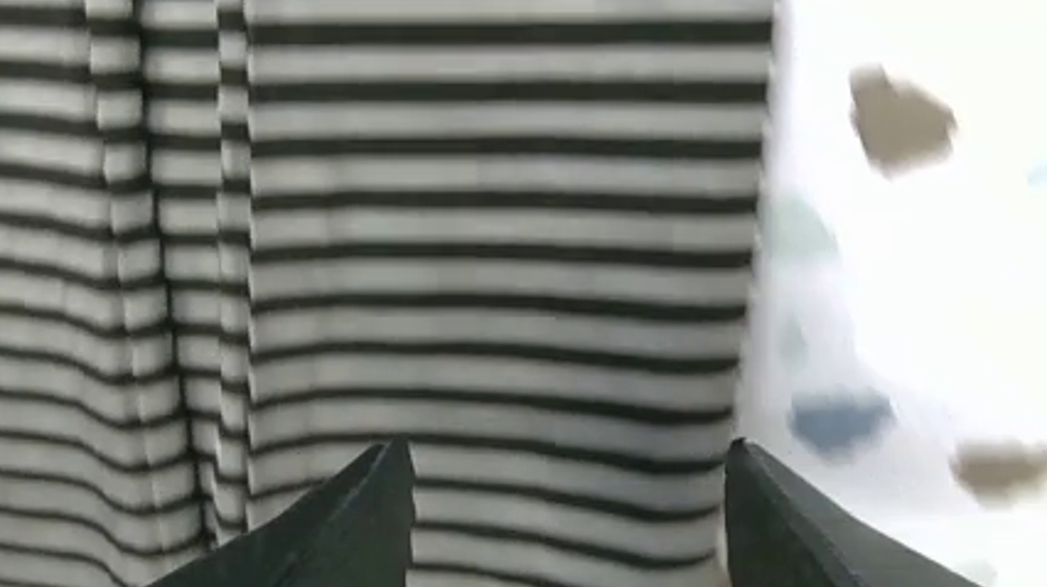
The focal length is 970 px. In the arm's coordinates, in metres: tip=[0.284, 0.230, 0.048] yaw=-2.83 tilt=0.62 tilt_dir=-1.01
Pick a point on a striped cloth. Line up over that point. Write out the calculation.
Striped cloth: at (256, 114)
Where the gripper would land: (605, 385)
Offset right in the image ≈ -0.066 m
Offset up in the image ≈ 0.052 m
Image right, in the arm's axes = (cos(yaw), sin(yaw)) = (cos(-2.83), sin(-2.83)) = (-0.952, -0.307)
Image up, in the arm's axes = (-sin(yaw), cos(yaw)) = (0.307, -0.952)
Move = offset right × image right + offset up × image up = -0.066 × (-0.952, -0.307) + 0.052 × (0.307, -0.952) = (0.079, -0.029) m
Goal = tip + move = (0.284, 0.230) + (0.079, -0.029) = (0.363, 0.201) m
Distance to move = √(0.079² + (-0.029)²) = 0.084 m
Lined up before moving (within 0.02 m)? 0.084 ≥ 0.02, so no
